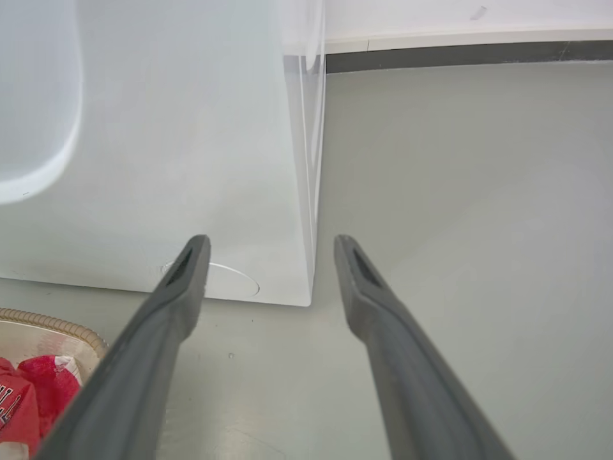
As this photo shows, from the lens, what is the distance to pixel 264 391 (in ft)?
1.22

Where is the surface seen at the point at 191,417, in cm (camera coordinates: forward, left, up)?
(35.7, 13.6, -22.2)

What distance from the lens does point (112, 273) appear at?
0.37 metres

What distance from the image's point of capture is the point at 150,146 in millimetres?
184

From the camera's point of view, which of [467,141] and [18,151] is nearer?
[18,151]

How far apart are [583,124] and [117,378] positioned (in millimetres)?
780

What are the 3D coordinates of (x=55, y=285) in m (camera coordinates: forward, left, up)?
(0.451, 0.399, -0.089)

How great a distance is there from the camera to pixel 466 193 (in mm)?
525

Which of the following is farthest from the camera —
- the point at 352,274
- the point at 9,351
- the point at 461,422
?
the point at 9,351

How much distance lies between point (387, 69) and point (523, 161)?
36.0 centimetres

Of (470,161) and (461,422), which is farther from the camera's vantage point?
(470,161)

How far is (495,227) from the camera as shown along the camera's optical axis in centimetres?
48.7

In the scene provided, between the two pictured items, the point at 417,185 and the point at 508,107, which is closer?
the point at 417,185

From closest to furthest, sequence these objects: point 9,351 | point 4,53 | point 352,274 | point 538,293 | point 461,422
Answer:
point 461,422 → point 352,274 → point 4,53 → point 9,351 → point 538,293

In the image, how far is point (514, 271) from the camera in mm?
447

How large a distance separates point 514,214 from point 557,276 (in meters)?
0.10

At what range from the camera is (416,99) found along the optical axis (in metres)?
0.67

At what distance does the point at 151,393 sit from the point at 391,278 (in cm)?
41.8

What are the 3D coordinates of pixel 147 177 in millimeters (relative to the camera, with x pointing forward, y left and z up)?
(209, 112, 38)

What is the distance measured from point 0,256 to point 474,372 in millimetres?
608

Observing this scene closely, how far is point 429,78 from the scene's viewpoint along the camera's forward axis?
2.324 feet

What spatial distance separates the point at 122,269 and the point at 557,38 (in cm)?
88.9

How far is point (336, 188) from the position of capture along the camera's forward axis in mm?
551
